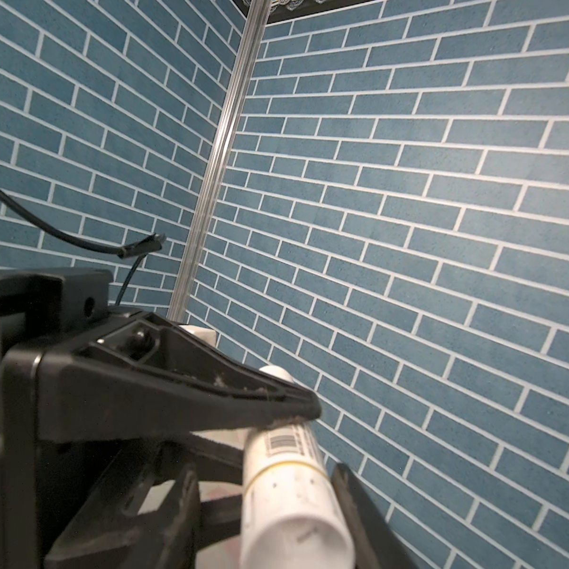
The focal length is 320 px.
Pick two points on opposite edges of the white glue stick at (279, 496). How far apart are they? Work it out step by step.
True size ≈ 2.3 cm
Edge pixels: (243, 496), (335, 496)
Size in pixels = 335 - 243 = 92 px
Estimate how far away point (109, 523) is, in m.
0.094
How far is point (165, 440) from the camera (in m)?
0.136
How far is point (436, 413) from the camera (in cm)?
49.4
